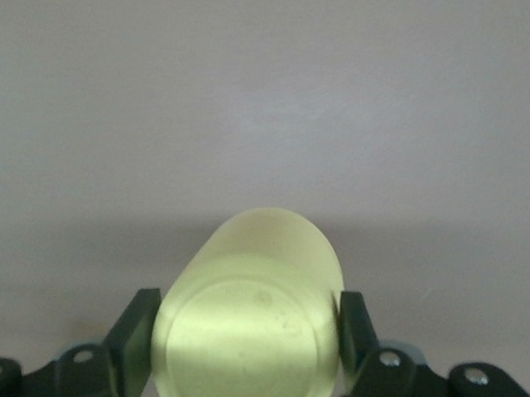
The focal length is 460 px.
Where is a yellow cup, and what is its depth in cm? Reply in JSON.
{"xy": [245, 339], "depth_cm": 13.0}
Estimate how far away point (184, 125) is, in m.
0.320
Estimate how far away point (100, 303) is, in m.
0.314
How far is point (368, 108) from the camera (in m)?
0.317
